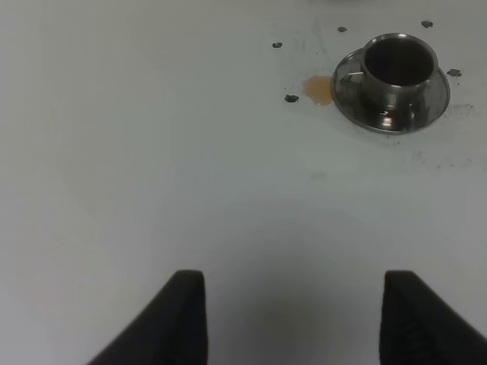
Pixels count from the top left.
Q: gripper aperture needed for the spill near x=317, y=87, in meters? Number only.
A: 0.02
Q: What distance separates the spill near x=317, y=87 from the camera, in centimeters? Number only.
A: 46
